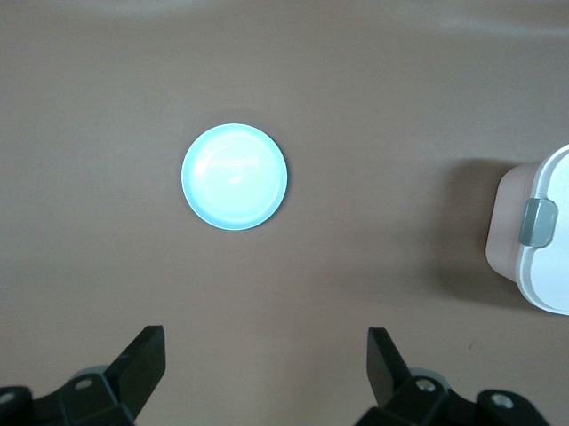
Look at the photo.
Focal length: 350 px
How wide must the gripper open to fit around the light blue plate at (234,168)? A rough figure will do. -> I'd put it at 19 cm.
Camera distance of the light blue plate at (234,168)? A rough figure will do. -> 61 cm, roughly.
